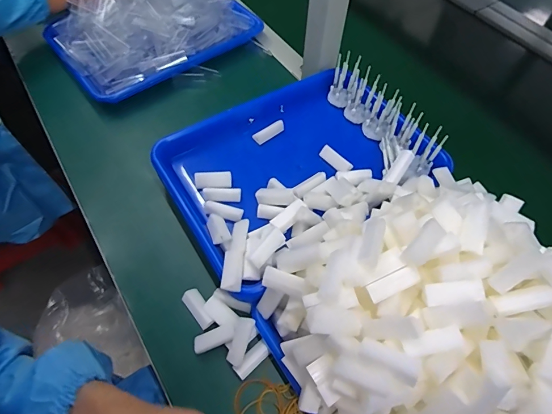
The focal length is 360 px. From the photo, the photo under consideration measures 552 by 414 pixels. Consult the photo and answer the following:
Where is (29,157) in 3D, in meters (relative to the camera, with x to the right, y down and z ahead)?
(-0.578, -0.116, 0.840)

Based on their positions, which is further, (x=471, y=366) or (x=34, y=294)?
(x=34, y=294)

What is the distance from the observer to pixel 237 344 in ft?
1.208

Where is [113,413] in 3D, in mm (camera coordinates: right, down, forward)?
(-121, 154, 268)

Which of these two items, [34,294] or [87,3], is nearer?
[87,3]

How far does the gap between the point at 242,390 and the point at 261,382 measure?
2.1cm

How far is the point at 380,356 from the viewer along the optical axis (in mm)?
273

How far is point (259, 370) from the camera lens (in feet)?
1.262

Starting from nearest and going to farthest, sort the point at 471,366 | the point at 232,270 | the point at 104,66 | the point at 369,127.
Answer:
the point at 471,366 → the point at 232,270 → the point at 369,127 → the point at 104,66

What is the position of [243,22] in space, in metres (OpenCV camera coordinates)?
(-0.061, -0.344, 0.669)

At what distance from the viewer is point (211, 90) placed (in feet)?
2.047

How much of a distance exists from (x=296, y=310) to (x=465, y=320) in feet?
0.474

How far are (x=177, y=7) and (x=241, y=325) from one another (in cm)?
54.6

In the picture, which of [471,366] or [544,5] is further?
[544,5]

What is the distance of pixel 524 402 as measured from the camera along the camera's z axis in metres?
0.285

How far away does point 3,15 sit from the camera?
58.5 centimetres

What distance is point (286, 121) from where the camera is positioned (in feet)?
1.746

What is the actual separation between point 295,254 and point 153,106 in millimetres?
396

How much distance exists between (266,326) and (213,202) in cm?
16.0

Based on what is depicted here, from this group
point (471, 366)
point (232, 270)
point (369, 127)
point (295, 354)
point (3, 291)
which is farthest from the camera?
point (3, 291)

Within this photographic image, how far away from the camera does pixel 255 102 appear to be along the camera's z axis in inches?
20.51

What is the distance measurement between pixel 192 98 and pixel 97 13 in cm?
20.3

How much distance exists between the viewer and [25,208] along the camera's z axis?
2.884 feet
